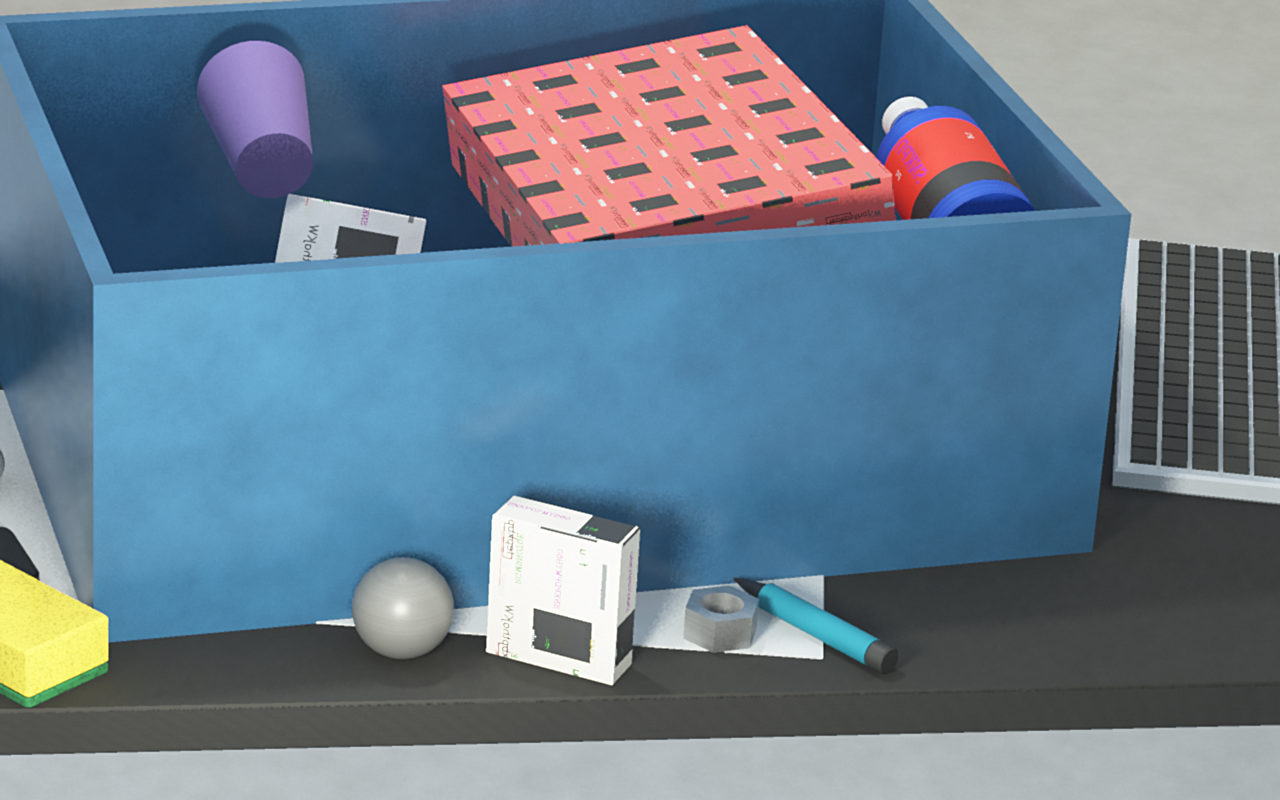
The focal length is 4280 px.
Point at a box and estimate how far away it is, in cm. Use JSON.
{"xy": [562, 589], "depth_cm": 236.3}
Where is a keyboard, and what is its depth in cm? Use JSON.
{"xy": [1199, 372], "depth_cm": 274.6}
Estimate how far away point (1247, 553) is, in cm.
256.2
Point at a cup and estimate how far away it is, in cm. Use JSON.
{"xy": [259, 116], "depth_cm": 258.5}
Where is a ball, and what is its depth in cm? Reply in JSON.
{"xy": [402, 608], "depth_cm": 235.6}
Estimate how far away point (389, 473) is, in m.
2.392
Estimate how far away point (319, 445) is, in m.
2.372
